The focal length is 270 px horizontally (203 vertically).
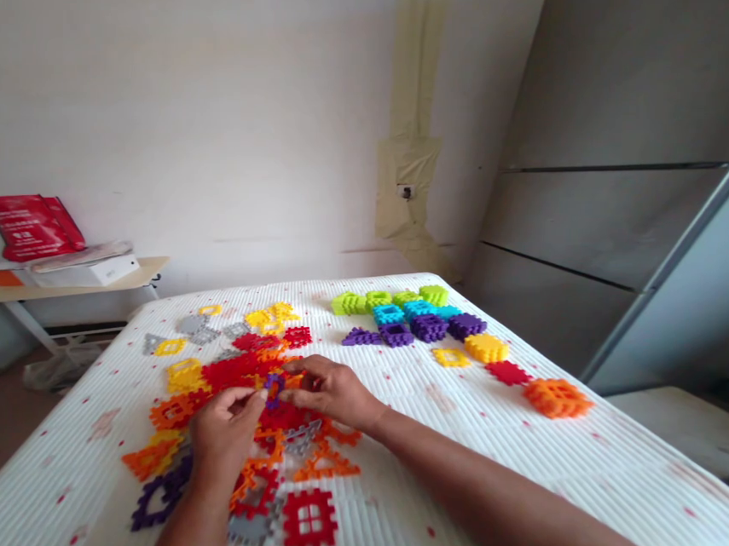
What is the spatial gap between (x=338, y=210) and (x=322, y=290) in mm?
831

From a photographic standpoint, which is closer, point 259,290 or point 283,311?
point 283,311

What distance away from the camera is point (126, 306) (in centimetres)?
135.7

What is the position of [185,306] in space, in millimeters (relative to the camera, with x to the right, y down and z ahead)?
(-461, 117, 622)

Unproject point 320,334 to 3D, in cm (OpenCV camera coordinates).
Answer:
(-9.5, 17.1, 55.6)

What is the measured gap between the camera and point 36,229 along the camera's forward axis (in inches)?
35.28

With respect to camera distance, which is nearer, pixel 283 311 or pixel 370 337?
pixel 370 337

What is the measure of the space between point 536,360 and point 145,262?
152.2 cm

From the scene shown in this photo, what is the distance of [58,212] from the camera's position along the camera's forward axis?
0.957m

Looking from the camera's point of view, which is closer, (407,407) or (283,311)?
(407,407)

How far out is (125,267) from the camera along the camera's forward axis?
997 millimetres

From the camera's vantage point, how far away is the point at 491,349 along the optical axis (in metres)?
0.495

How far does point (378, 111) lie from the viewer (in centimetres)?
115.4

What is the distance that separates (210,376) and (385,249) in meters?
1.274

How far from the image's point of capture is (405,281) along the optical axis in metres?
0.802

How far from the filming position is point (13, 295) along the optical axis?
3.064 feet

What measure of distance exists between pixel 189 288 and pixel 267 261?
50.0 cm

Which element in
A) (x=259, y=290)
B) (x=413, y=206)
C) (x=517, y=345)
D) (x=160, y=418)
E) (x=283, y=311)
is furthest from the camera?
(x=413, y=206)

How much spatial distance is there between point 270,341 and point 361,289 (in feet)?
1.058

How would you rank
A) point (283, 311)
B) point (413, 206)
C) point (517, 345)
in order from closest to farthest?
point (517, 345)
point (283, 311)
point (413, 206)

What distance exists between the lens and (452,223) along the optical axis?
1506 mm

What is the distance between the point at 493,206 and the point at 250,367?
3.571 feet

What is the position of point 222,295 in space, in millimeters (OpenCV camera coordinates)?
(-395, 85, 691)
